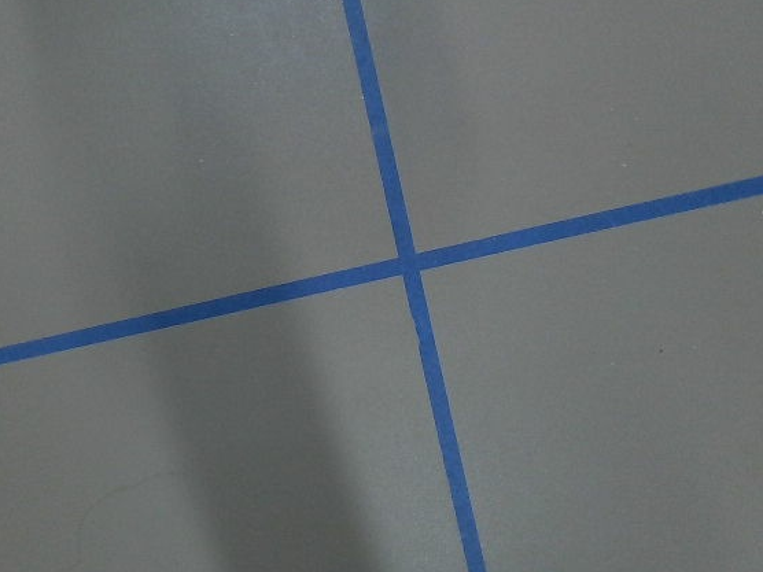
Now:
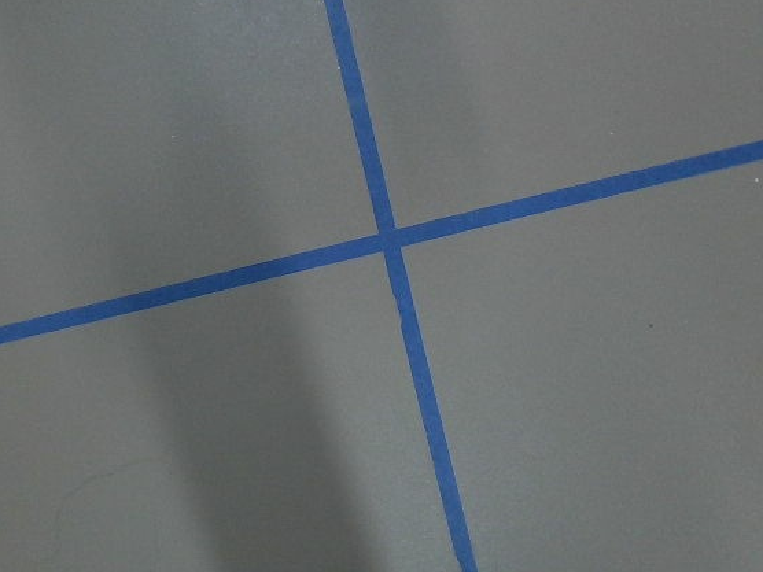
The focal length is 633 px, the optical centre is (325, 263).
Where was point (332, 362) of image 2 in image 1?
[352, 382]
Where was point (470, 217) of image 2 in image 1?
[487, 243]
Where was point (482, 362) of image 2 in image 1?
[497, 384]
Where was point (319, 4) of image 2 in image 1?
[344, 37]
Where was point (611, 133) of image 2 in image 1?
[624, 165]
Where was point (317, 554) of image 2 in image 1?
[334, 569]
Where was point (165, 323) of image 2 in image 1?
[189, 340]
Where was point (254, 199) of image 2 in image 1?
[278, 222]
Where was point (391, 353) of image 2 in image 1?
[409, 373]
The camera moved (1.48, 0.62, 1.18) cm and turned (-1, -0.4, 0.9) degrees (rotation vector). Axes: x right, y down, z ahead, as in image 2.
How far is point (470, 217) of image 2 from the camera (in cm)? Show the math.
Match in image 1: (487, 243)
Lens distortion: small
Corrected for the turn = (487, 243) rotated by (1, 0.4, -0.9) degrees = (491, 229)
Parallax in x = 491 − 470 = 21 px
Pixels from centre = 491 − 325 = 166 px
Depth = (focal length × move right − pixels from centre × move ahead) ÷ parallax = (633 × 1.48 − 166 × 1.18) ÷ 21 = (936.84 − 195.88) ÷ 21 = 740.96 ÷ 21 = 35.3 cm
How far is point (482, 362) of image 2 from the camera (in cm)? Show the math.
Match in image 1: (497, 384)
Lens distortion: small
Corrected for the turn = (497, 384) rotated by (1, 0.4, -0.9) degrees = (503, 370)
Parallax in x = 503 − 482 = 21 px
Pixels from centre = 503 − 325 = 178 px
Depth = (focal length × move right − pixels from centre × move ahead) ÷ parallax = (633 × 1.48 − 178 × 1.18) ÷ 21 = (936.84 − 210.04) ÷ 21 = 726.8 ÷ 21 = 34.6 cm
